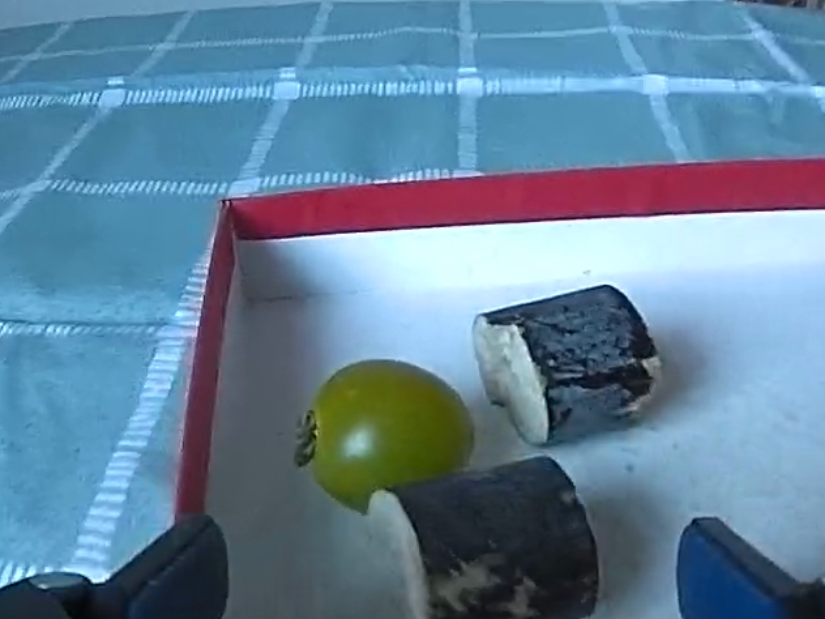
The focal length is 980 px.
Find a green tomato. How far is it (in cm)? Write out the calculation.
Location: (384, 421)
Edges: (295, 463), (458, 394)
Apparent size = sqrt((458 - 295)**2 + (463 - 394)**2) = 177 px
Real size ~ 3.7 cm
Depth = focal length * real size / apparent size = 980 * 3.7 / 177 = 20.5 cm
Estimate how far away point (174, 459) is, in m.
0.23
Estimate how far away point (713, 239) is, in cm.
29.9
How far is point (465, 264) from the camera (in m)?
0.29
